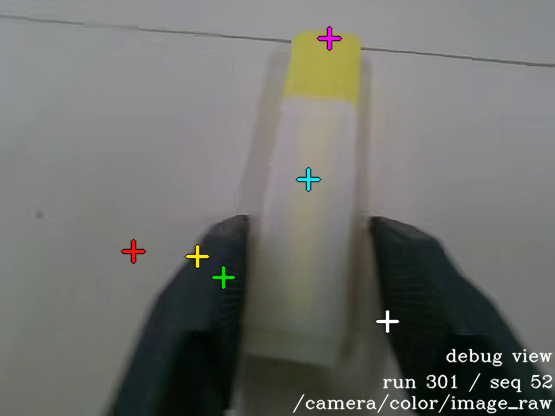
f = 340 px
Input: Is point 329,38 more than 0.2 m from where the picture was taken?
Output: no
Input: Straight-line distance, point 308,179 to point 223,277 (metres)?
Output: 0.043 m
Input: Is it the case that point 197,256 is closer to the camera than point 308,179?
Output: yes
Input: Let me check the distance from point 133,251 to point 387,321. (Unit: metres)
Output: 0.074 m
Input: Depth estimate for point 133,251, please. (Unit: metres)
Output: 0.103 m
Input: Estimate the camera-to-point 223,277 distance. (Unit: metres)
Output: 0.068 m
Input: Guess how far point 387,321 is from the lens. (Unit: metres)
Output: 0.079 m
